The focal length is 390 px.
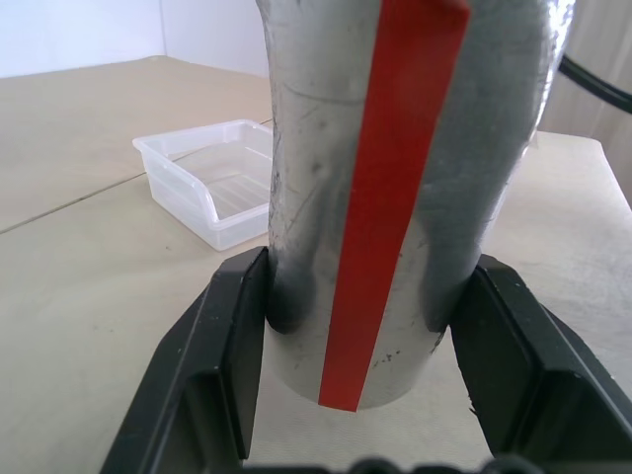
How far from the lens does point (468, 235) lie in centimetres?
6.8

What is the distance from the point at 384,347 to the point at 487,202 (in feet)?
0.120

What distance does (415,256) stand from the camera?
2.68 inches

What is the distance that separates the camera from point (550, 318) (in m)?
0.067

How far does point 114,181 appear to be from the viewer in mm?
312

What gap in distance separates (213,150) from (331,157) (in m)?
0.286

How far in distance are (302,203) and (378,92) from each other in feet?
0.072

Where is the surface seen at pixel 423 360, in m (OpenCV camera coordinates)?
(0.025, 0.029, 0.092)

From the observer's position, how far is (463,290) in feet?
0.269

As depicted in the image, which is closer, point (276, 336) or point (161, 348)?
point (161, 348)

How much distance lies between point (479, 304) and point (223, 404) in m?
0.051

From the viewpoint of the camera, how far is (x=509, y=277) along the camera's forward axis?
76 mm

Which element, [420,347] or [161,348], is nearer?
[161,348]

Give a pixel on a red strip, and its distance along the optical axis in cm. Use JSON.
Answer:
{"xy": [390, 188], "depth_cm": 6.1}

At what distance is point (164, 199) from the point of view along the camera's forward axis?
0.278m

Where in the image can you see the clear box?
(212, 182)

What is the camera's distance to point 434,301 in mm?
77

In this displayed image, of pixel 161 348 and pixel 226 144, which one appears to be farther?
pixel 226 144

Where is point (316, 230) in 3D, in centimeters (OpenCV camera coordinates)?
(0.0, -0.1, 6.8)
